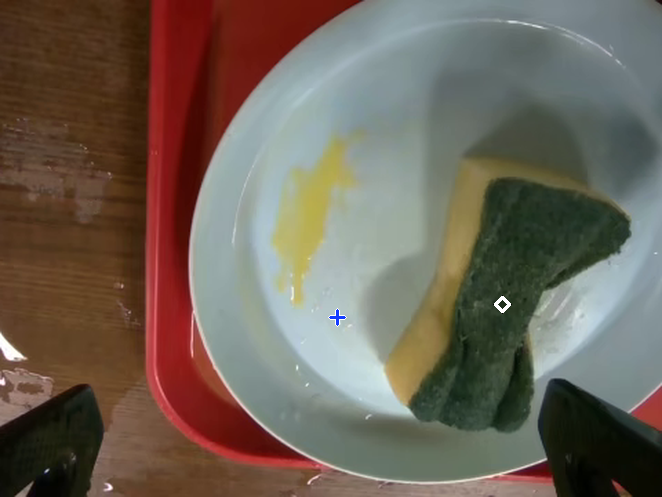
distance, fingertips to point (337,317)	8.5 cm
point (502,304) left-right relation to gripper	right
